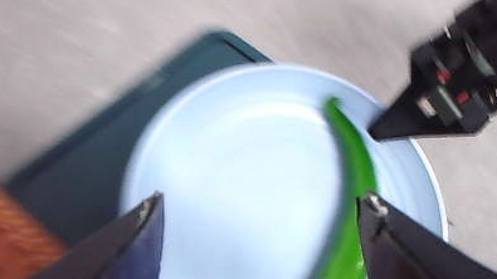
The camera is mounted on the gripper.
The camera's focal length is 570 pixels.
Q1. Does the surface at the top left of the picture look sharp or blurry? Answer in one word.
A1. blurry

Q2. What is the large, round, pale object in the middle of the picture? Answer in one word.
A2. plate

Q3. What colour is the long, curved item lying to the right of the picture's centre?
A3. bright green

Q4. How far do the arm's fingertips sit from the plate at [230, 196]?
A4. Roughly 24.7 cm.

